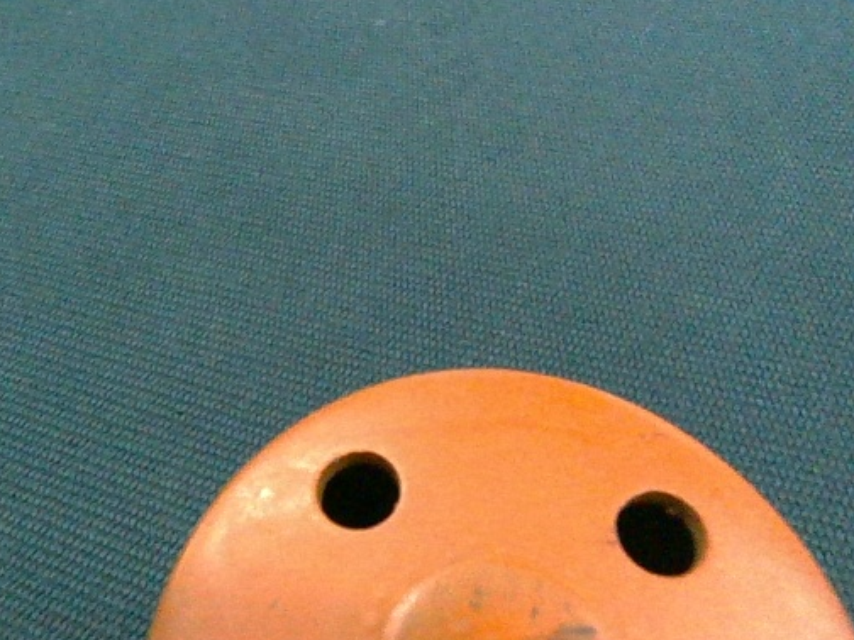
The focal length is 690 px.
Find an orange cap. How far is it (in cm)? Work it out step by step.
Position in the image: (519, 600)
Edge pixels: (171, 577), (824, 577)
Apparent span = 824 - 171 = 653 px
True span ≈ 6.5 cm
Depth = focal length × true span / apparent span = 690 × 6.5 / 653 = 6.9 cm
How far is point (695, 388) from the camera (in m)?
0.147
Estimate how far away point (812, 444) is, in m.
0.138
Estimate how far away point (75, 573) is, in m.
0.136
